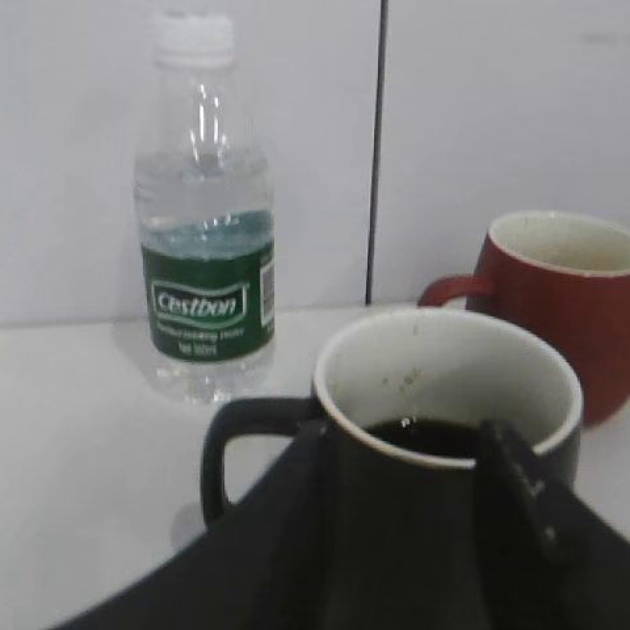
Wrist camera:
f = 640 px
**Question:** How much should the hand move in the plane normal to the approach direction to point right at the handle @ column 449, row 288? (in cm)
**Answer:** 2.3 centimetres right and 3.1 centimetres down

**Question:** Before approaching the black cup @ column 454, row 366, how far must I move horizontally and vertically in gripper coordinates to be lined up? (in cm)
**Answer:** 2.0 centimetres right and 3.6 centimetres down

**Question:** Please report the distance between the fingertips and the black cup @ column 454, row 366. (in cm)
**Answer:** 11.5 centimetres

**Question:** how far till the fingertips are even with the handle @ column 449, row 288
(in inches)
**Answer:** 6.9 inches

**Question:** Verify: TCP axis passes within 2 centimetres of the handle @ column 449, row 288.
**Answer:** nope

